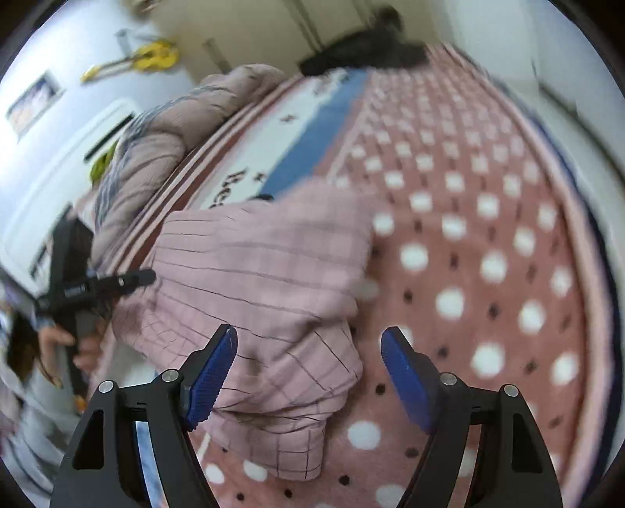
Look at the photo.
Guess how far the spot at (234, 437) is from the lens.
About 4.6 inches
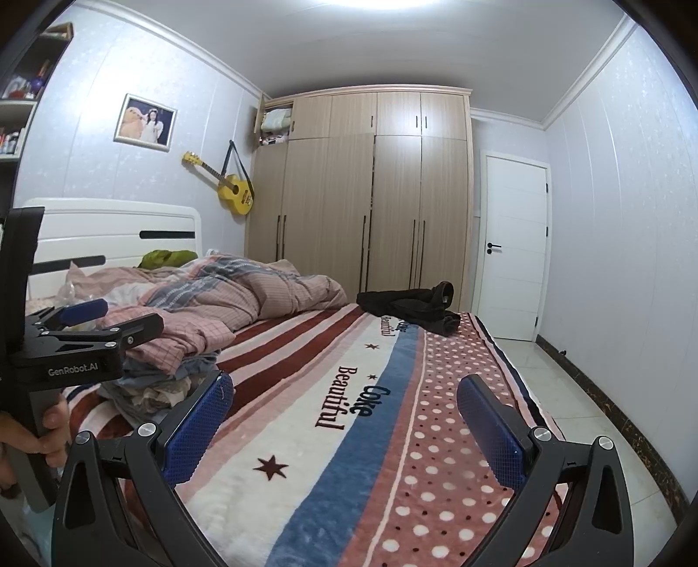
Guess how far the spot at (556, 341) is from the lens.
About 79.5 inches
